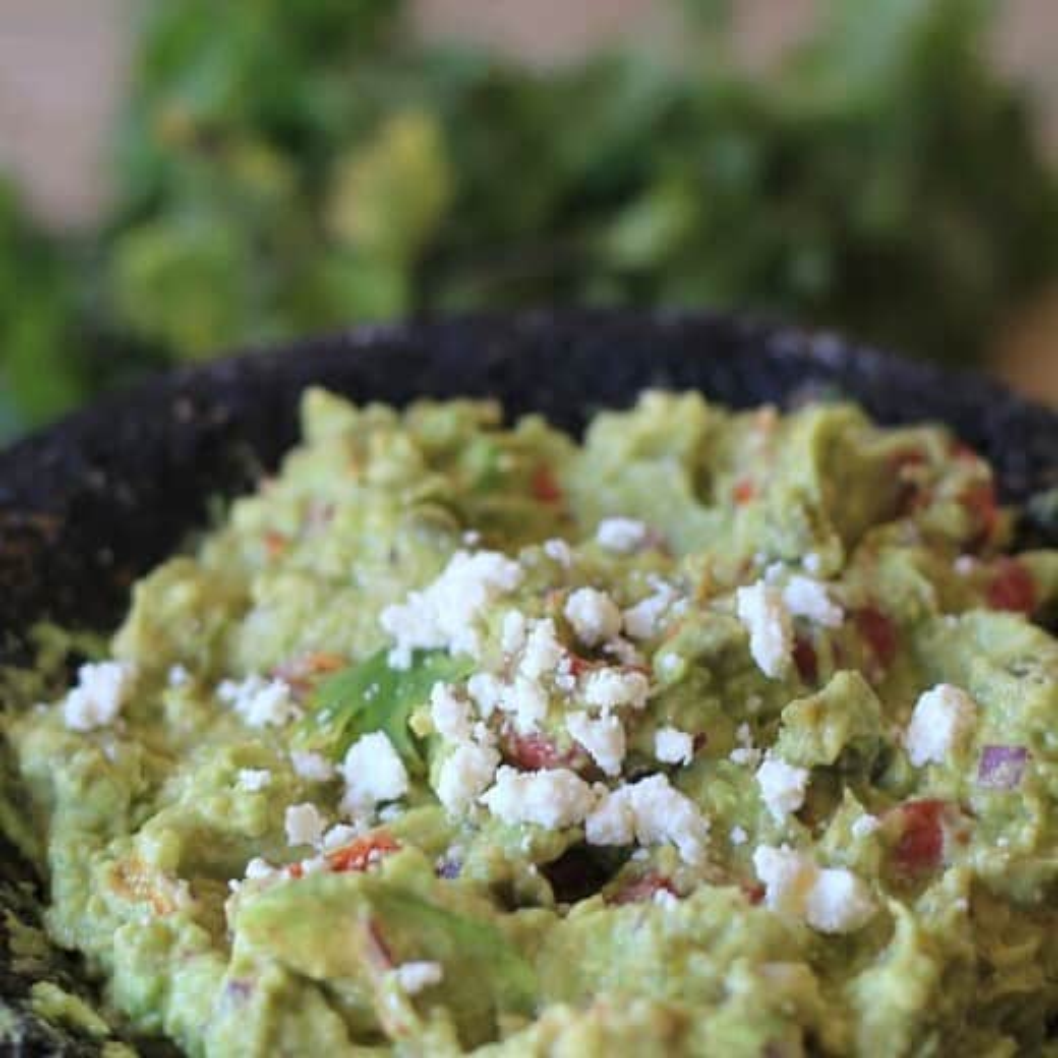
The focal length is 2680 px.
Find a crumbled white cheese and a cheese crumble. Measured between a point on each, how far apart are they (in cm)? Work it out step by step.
Crumbled white cheese: pixel (450, 607), depth ≈ 35.7 cm
Cheese crumble: pixel (766, 627), depth ≈ 34.7 cm
Difference in the image plane ≈ 4.1 cm
Depth difference = 35.7 - 34.7 = 1.0 cm
Distance = √(difference in the image plane² + depth difference²) = √(4.1² + 1.0²) = 4.2 cm
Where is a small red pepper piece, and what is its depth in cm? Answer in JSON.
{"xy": [363, 853], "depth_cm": 33.2}
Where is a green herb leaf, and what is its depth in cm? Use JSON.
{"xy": [377, 702], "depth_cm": 35.6}
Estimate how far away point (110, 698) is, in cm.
36.9
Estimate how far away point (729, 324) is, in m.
0.45
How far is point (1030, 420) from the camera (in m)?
0.42
